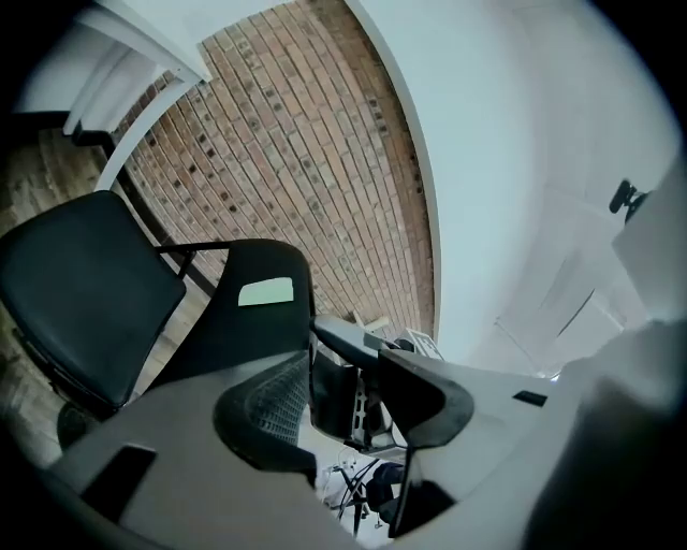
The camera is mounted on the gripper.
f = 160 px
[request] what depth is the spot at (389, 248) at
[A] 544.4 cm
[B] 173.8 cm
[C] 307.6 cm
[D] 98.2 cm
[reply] [D]
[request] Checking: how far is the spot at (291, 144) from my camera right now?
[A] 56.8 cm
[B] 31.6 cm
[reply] [A]
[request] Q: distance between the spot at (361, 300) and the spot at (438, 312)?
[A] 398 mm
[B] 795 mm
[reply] [B]
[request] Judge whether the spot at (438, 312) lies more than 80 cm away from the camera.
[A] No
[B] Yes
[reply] [B]
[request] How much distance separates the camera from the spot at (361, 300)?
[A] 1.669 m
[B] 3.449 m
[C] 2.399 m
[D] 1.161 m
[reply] [D]
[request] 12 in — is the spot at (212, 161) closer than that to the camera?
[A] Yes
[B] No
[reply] [B]
